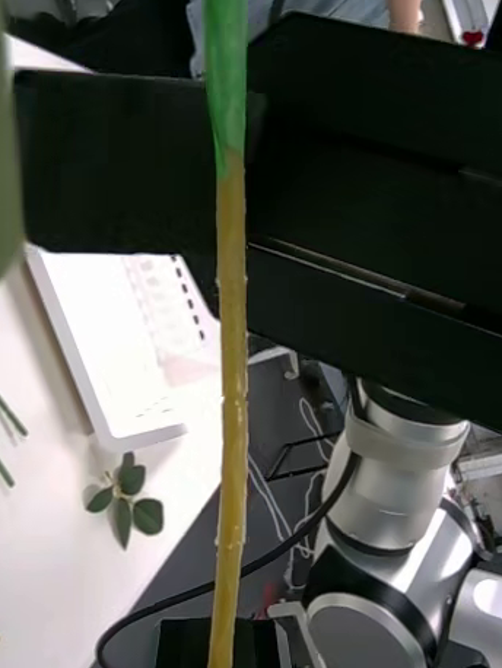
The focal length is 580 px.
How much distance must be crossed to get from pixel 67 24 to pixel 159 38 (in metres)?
1.21

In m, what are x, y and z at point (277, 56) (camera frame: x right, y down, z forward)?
(0.005, -0.053, 0.110)

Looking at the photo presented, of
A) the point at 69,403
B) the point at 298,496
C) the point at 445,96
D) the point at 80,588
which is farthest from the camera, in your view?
the point at 298,496

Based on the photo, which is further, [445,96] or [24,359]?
[24,359]

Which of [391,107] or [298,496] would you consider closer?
[391,107]

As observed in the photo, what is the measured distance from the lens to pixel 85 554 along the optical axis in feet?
1.96

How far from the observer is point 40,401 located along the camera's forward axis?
604 millimetres

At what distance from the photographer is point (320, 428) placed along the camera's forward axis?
169.97 inches

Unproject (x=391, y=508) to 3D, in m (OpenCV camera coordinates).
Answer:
(0.084, 0.105, 0.345)

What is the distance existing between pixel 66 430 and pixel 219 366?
0.953 feet

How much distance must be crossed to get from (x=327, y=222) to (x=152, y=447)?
71.4cm

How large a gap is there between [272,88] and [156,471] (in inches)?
28.24

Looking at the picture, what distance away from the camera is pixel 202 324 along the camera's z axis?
0.86 m

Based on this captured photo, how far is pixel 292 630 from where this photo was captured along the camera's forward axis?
8.725ft

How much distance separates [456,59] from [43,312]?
620 millimetres

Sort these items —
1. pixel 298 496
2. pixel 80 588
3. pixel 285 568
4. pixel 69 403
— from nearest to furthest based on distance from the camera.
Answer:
1. pixel 80 588
2. pixel 69 403
3. pixel 285 568
4. pixel 298 496

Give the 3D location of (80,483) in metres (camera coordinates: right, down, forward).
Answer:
(-0.190, 0.167, 0.624)

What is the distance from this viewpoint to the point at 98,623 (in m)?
0.58

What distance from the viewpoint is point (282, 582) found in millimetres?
2836

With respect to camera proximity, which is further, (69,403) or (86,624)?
(69,403)

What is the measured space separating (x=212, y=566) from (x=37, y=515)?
195.3cm

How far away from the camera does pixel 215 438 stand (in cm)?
98.2

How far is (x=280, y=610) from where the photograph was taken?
2.56 m
